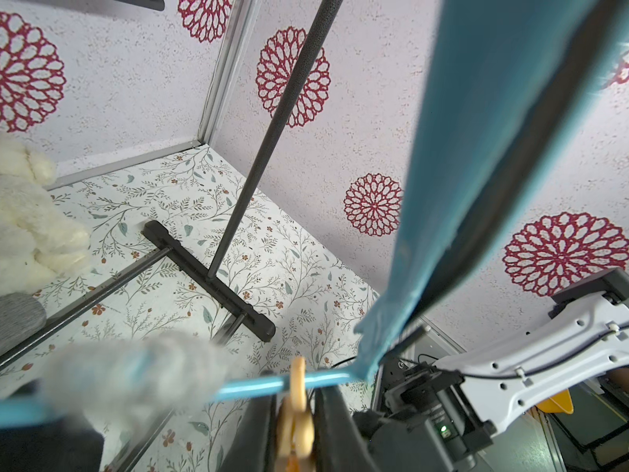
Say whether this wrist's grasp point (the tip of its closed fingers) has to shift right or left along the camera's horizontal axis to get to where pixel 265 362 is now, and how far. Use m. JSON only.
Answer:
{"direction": "left", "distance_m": 0.087}

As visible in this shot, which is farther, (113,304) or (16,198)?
(113,304)

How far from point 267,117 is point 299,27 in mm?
223

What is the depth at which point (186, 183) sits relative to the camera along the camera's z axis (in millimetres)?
679

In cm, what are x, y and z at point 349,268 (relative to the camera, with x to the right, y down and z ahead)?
(10.0, 9.0, 79.9)

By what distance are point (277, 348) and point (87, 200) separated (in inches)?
18.53

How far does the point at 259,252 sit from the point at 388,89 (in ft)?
1.570

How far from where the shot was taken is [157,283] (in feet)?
1.544

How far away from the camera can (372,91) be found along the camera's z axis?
0.636m

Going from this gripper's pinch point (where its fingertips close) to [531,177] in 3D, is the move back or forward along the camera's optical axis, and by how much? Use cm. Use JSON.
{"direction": "back", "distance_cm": 4.0}

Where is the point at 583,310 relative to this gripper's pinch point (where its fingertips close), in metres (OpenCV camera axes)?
(0.302, 0.027, 0.211)

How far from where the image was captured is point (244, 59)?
717 millimetres

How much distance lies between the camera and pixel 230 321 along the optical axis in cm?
50.1

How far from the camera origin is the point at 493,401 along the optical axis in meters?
0.288

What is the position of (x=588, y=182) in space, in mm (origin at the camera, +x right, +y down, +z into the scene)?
(559, -102, 565)

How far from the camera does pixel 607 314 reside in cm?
29.5

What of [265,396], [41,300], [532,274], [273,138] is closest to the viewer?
[265,396]

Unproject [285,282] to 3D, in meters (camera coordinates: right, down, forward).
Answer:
(-0.073, 0.105, 0.638)

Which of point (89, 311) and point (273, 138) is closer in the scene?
point (273, 138)

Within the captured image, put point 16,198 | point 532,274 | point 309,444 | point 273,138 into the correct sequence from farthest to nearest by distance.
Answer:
point 532,274
point 16,198
point 273,138
point 309,444

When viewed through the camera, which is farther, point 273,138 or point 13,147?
point 13,147

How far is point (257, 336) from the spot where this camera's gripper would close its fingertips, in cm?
44.8

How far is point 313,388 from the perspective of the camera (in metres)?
0.085

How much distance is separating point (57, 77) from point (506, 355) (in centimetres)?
75.1

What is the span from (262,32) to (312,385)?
31.77 inches

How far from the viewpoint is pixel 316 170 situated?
774 mm

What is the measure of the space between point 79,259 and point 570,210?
934mm
